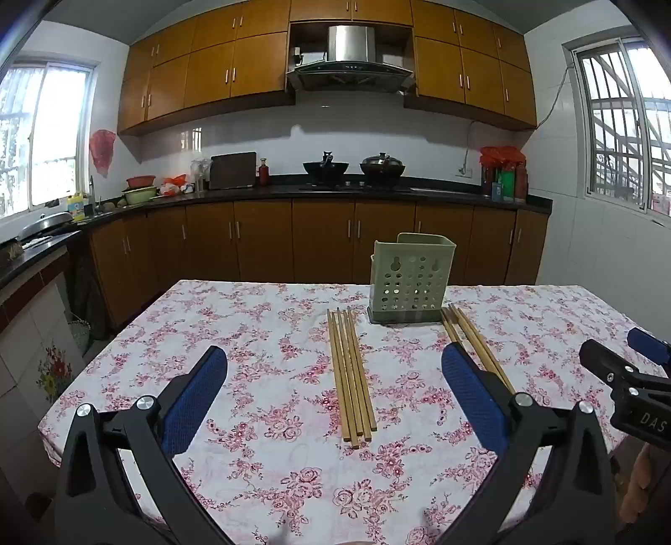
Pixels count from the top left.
Between pixel (483, 395) and pixel (304, 84), the one closer to the camera is pixel (483, 395).
The estimated depth of pixel (347, 110) from the camera is 1.82 metres.
Judging by eye, pixel (240, 77) is 1.38 metres from the camera.
Relative to the camera, pixel (524, 361) sits at a depth of 0.31 metres.
Checking pixel (271, 433) against pixel (230, 258), the farther from the camera turns out to be pixel (230, 258).
The actual distance between pixel (483, 395) and pixel (240, 77) is close to 2.08 metres.
